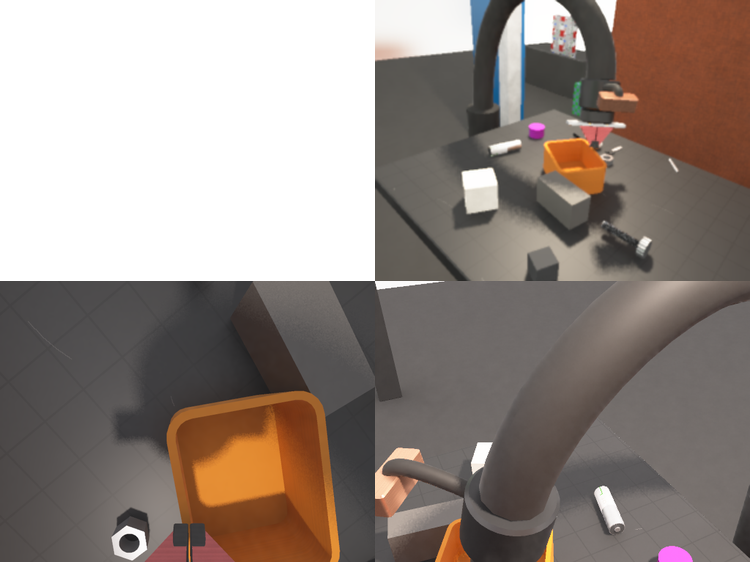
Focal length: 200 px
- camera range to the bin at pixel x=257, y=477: 17.0 centimetres
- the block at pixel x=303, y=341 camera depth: 11.7 centimetres
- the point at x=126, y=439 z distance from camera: 16.4 centimetres
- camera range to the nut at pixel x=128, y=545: 16.6 centimetres
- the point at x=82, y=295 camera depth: 15.3 centimetres
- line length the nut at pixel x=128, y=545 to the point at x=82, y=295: 20.2 centimetres
